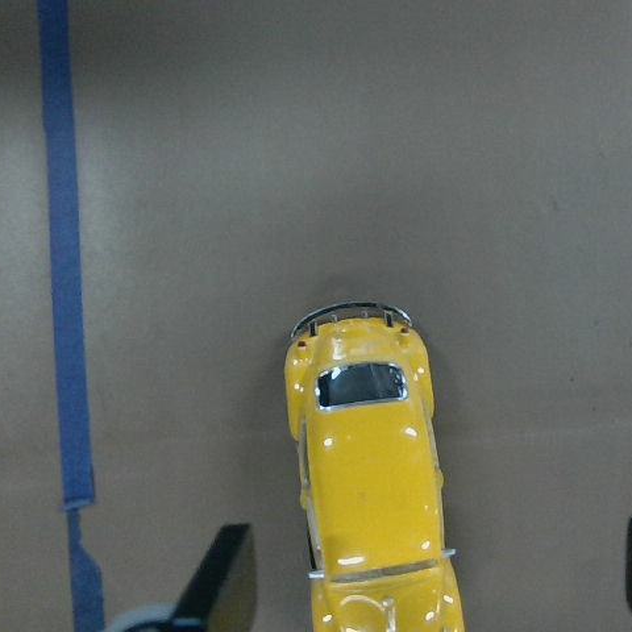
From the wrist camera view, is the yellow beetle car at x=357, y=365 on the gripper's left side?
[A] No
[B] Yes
B
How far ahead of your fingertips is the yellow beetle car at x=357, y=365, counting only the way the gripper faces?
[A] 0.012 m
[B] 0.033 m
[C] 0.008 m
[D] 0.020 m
B
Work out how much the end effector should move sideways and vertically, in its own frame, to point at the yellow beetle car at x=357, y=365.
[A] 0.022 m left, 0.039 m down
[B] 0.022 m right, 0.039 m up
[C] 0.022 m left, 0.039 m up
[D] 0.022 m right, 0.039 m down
C
